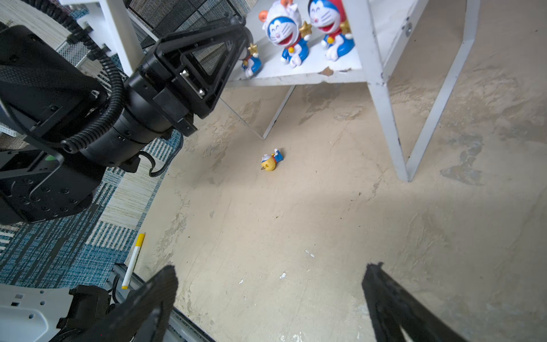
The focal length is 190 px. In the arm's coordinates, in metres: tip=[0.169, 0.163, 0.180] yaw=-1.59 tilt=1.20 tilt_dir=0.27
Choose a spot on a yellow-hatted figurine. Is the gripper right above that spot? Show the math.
Yellow-hatted figurine: at (270, 161)
Where the gripper would land: (363, 300)
Error right in the image: about -0.102 m
Error up in the image: about 0.207 m
Image right, in the arm's axes = (cos(yaw), sin(yaw)) = (cos(-1.59), sin(-1.59)) = (-0.019, -1.000)
Image up, in the arm's axes = (-sin(yaw), cos(yaw)) = (1.000, -0.019)
Move = error right * image right + error up * image up = -0.102 * (-0.019, -1.000) + 0.207 * (1.000, -0.019) = (0.209, 0.098) m
New position = tip + move = (0.169, 0.163) + (0.209, 0.098) = (0.378, 0.261) m
Length of the move = sqrt(0.209^2 + 0.098^2) = 0.231 m
Lined up (within 0.02 m)? 0.231 >= 0.02, so no
